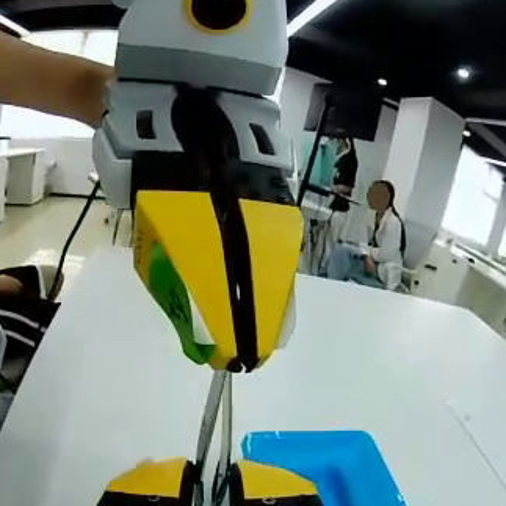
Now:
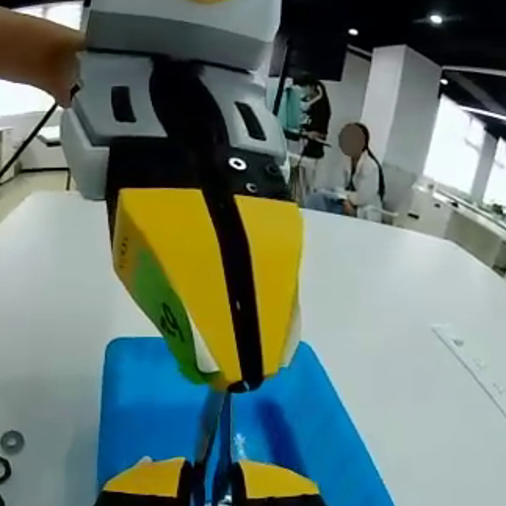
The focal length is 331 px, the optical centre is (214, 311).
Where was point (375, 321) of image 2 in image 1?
[403, 401]
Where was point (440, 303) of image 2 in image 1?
[455, 379]
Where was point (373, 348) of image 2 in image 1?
[402, 425]
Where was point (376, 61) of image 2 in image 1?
[403, 112]
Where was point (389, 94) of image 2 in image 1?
[414, 146]
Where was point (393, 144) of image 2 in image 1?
[416, 198]
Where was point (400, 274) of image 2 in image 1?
[423, 352]
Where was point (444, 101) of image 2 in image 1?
[465, 152]
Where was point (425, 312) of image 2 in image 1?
[442, 389]
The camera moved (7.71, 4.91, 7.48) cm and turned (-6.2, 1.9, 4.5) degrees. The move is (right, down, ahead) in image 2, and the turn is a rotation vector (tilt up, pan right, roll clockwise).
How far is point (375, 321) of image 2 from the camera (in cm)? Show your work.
In image 1: (403, 401)
Lens distortion: too large to triangulate
Depth ~ 34.3 cm
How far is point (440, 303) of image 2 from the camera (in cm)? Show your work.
In image 1: (455, 379)
Lens distortion: too large to triangulate
Depth ~ 42.4 cm
